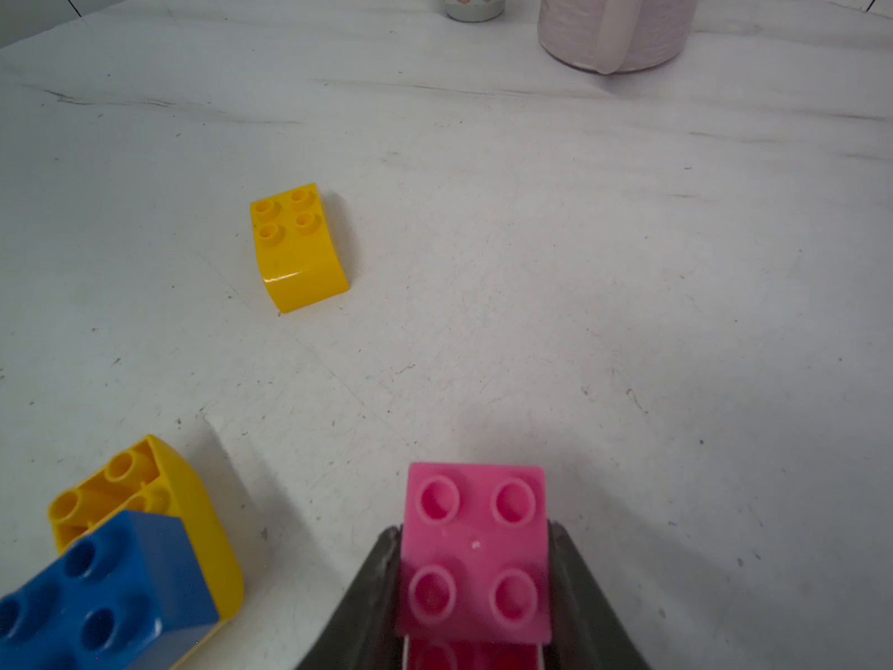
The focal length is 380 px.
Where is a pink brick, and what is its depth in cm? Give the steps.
Location: (474, 526)
Opposite edges: (401, 550), (547, 556)
Size in the image = √((547 − 401)² + (556 − 550)²) = 146 px
Actual size ≈ 3.2 cm
Depth = focal length × actual size ÷ size in the image = 380 × 3.2 ÷ 146 = 8.3 cm
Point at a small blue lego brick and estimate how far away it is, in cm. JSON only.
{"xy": [117, 608], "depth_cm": 8.4}
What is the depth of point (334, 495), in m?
0.131
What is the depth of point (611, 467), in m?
0.131
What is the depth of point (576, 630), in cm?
6.6
